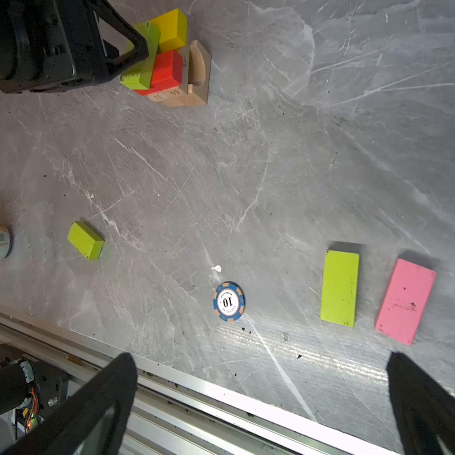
The up/down offset of the lime green brick at pixel (136, 78) from the tool axis, in the gripper frame, is 9.2 centimeters up.
The arm's lateral step to align the jaws with the blue-and-white round poker chip at pixel (229, 302) is 3.2 centimeters left.
The separation between the fingertips and the lime green block at pixel (341, 262) measures 15.5 centimeters.
Laterally, the pink block at pixel (411, 280) lies away from the gripper tips by 12.5 centimeters right.
Measured sideways from the fingers, the position of the lime green brick at pixel (136, 78) is 12.6 centimeters left.
The fingertips would draw level with the lime green brick at pixel (136, 78) after a forward move of 24.2 centimeters.
From the viewpoint of this photo, the pink block at pixel (411, 280) is 20.7 centimeters away.
